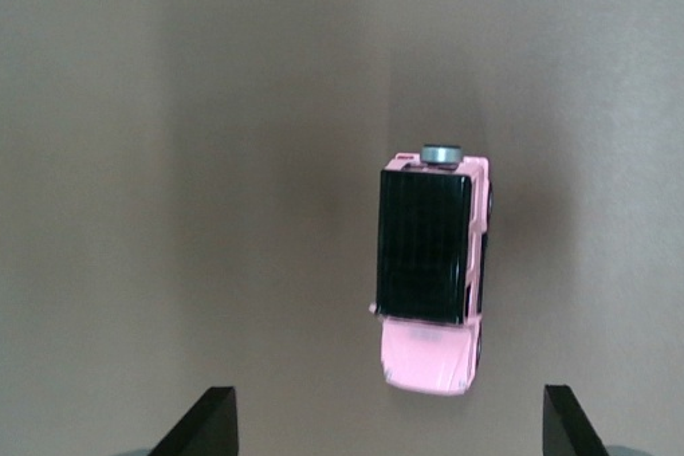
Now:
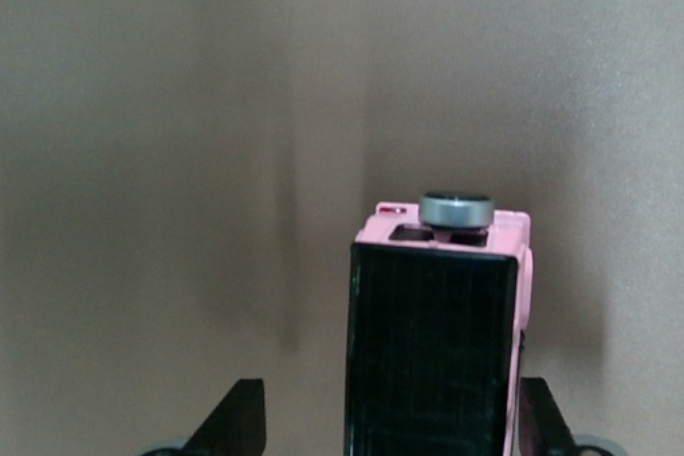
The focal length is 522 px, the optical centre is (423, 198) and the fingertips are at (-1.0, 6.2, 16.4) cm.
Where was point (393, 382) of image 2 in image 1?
[403, 247]
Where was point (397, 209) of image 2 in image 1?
[408, 157]
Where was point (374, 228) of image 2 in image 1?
[394, 164]
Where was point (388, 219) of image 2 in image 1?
[402, 160]
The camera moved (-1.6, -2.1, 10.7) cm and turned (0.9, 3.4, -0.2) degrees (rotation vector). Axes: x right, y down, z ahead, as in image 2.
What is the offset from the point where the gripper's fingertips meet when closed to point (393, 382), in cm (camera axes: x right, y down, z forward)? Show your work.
Same point in image 1: (403, 247)
Lens distortion: small
With the camera's turn undone = (403, 247) rotated by (-0.9, -3.4, 0.2) degrees = (372, 255)
Disparity in y = 255 − 382 = -127 px
Pixels from centre = 255 − 198 = 57 px
Depth = (focal length × move down − pixels from centre × move ahead) ÷ disparity = (522 × (-2.1) − 57 × 10.7) ÷ (-127) = (-1096.2 − 609.9) ÷ (-127) = -1706.1 ÷ (-127) = 13.4 cm
Right of the camera = (x − centre x) × depth ÷ focal length = (393 − 423) × 13.4 ÷ 522 = -0.8 cm
Down from the camera = (y − centre y) × depth ÷ focal length = (382 − 198) × 13.4 ÷ 522 = 4.7 cm
Offset = (right, down, depth) − fingertips = (-0.8, 4.7, 13.4) − (-1.0, 6.2, 16.4) = (0.2, -1.5, -3.0) cm
Is that point where the fingertips would close? maybe
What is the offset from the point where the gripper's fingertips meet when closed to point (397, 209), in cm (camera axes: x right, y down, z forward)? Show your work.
Same point in image 1: (408, 157)
Lens distortion: small
With the camera's turn undone = (408, 157) rotated by (-0.9, -3.4, 0.2) degrees = (377, 165)
Disparity in y = 165 − 209 = -44 px
Pixels from centre = 165 − 198 = -33 px
Depth = (focal length × move down − pixels from centre × move ahead) ÷ disparity = (522 × (-2.1) − (-33) × 10.7) ÷ (-44) = (-1096.2 − (-353.1)) ÷ (-44) = -743.1 ÷ (-44) = 16.9 cm
Right of the camera = (x − centre x) × depth ÷ focal length = (397 − 423) × 16.9 ÷ 522 = -0.8 cm
Down from the camera = (y − centre y) × depth ÷ focal length = (209 − 198) × 16.9 ÷ 522 = 0.4 cm
Offset = (right, down, depth) − fingertips = (-0.8, 0.4, 16.9) − (-1.0, 6.2, 16.4) = (0.2, -5.8, 0.5) cm
Is that point where the fingertips would close? no
